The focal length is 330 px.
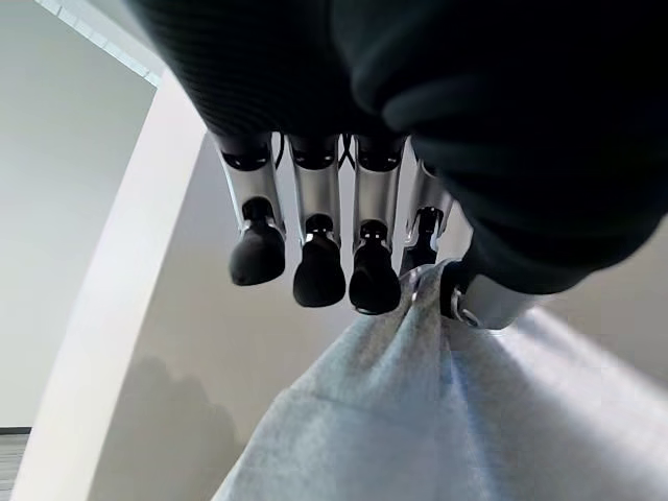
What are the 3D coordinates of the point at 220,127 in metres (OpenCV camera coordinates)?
(-0.032, -0.038, 0.088)

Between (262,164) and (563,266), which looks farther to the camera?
(262,164)

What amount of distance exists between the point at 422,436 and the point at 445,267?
0.06 meters

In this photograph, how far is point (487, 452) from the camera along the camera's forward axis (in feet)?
0.34

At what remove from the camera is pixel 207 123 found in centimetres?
8.8

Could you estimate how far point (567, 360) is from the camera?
138 mm

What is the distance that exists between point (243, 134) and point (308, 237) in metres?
0.06

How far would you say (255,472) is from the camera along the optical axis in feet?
0.34

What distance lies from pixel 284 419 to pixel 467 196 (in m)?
0.09

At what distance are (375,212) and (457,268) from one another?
0.04 meters

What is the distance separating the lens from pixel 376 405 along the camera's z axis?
107mm

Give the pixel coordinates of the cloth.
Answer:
(418,419)

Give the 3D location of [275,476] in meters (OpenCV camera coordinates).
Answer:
(-0.020, 0.064, 0.101)

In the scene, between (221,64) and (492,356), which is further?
(492,356)

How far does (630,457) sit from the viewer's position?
116 mm

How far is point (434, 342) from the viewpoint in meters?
0.12

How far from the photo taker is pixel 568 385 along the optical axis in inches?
5.08

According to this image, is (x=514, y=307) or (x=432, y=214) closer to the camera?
(x=514, y=307)
